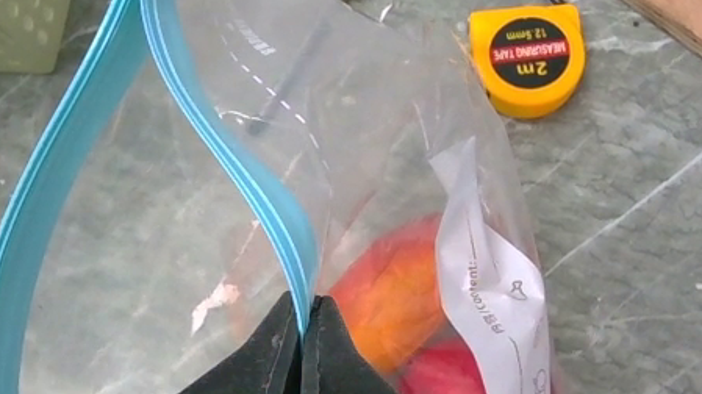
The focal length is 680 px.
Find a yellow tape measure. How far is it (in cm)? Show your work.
Position in the image: (526, 38)
Endpoints: (472, 14), (577, 14)
Span in pixels = 577 - 472 = 105 px
Actual span ≈ 5.3 cm
Distance from the camera = focal length · actual span / span in pixels = 680 · 5.3 / 105 = 34.3 cm
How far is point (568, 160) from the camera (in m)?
0.351
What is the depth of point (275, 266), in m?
0.361
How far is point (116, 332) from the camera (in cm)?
36.6
